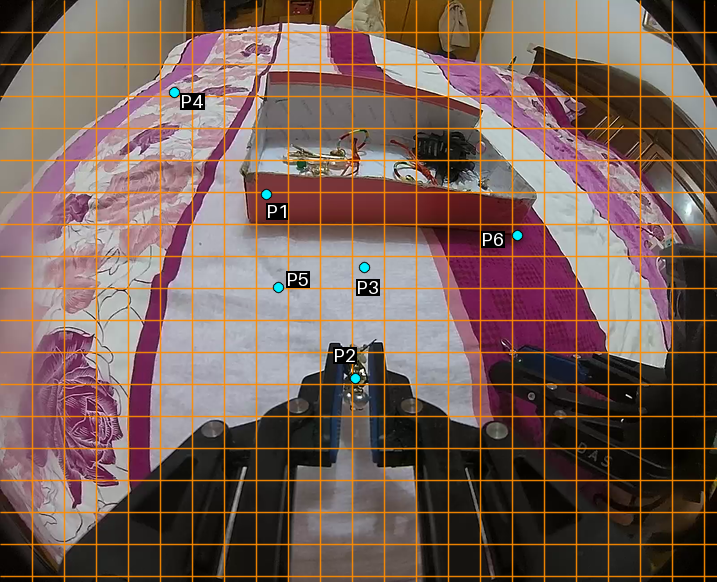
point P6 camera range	26 cm
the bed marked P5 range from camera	17 cm
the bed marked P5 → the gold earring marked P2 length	9 cm
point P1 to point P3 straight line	9 cm
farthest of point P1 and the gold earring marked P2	point P1
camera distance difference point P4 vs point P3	21 cm
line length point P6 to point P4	70 cm
